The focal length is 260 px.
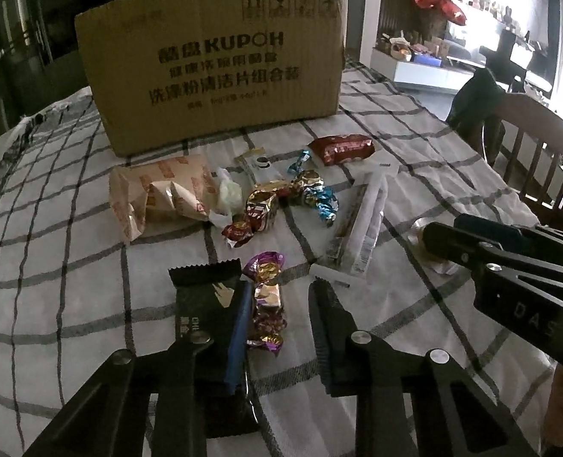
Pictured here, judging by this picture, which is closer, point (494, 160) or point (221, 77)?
point (221, 77)

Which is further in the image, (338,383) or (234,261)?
(234,261)

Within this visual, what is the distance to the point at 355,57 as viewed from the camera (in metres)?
2.296

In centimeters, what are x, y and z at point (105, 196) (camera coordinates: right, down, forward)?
(-15.3, -2.7, 19.0)

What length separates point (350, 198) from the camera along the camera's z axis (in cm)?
17.6

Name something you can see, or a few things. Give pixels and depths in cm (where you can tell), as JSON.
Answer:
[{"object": "cardboard box", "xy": [214, 60], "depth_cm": 17.5}, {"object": "checked tablecloth", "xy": [69, 273], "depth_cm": 14.2}, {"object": "black snack bar", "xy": [206, 316]}, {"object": "purple-and-gold candies", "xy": [268, 303], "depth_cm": 11.9}, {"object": "red packet", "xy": [341, 148], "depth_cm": 19.9}, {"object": "tan snack bag", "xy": [159, 196], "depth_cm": 14.7}]

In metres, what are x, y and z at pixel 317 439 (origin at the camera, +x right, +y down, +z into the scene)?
(0.017, 0.098, 0.092)

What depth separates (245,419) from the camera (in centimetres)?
9.1

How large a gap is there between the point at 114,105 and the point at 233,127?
11.4 cm

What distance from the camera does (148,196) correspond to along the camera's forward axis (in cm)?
14.4

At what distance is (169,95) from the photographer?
0.187 m

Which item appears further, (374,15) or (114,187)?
(374,15)

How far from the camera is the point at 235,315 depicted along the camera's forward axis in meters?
0.091

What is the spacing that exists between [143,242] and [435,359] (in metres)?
0.172

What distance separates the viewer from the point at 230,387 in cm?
6.2

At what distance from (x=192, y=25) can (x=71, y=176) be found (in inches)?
7.79

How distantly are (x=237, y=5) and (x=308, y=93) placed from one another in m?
0.109

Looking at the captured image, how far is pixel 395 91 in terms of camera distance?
12.42 inches
